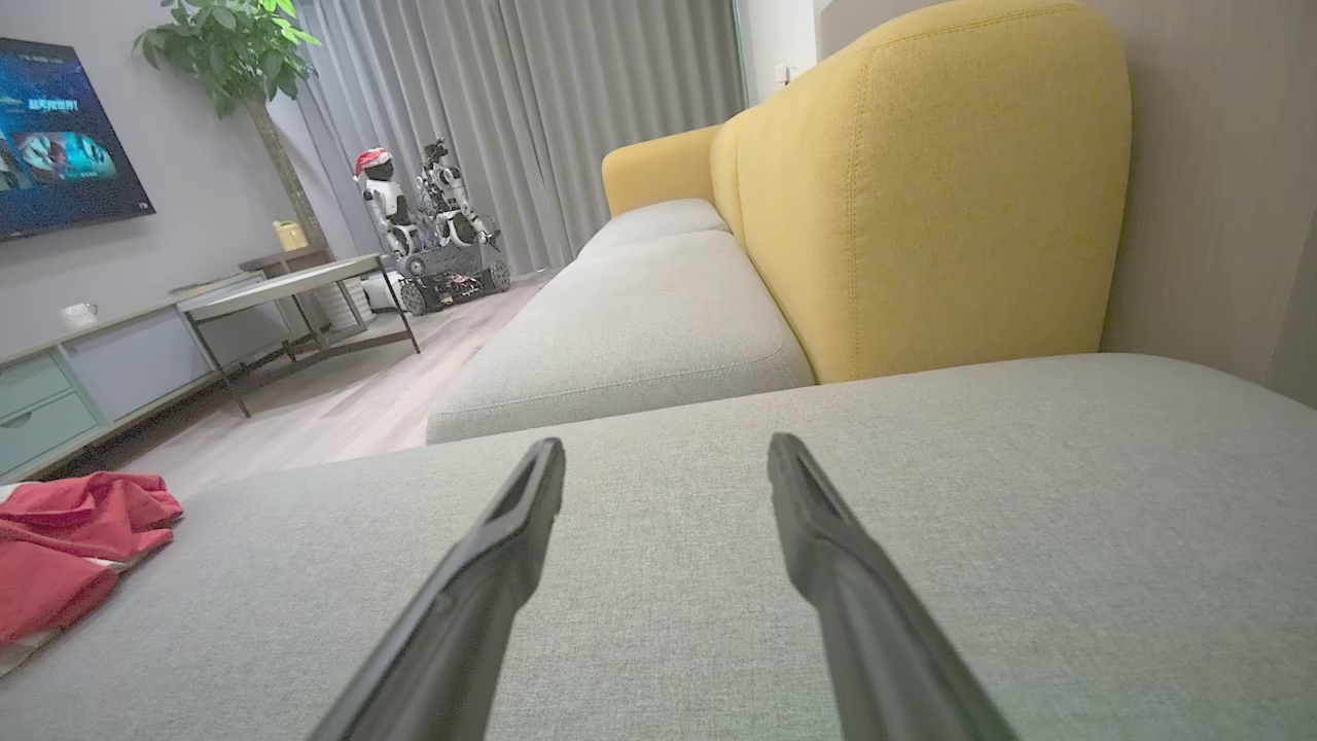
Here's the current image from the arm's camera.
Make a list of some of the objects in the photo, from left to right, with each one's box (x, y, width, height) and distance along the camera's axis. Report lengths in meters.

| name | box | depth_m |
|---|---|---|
| potted tree | [134, 0, 193, 248] | 2.623 |
| yellow container | [273, 221, 36, 30] | 2.836 |
| grey curtain | [299, 0, 445, 275] | 3.432 |
| black wheeled robot | [355, 138, 155, 177] | 3.357 |
| white robot | [355, 148, 66, 114] | 3.408 |
| yellow and grey sofa | [427, 0, 704, 443] | 0.497 |

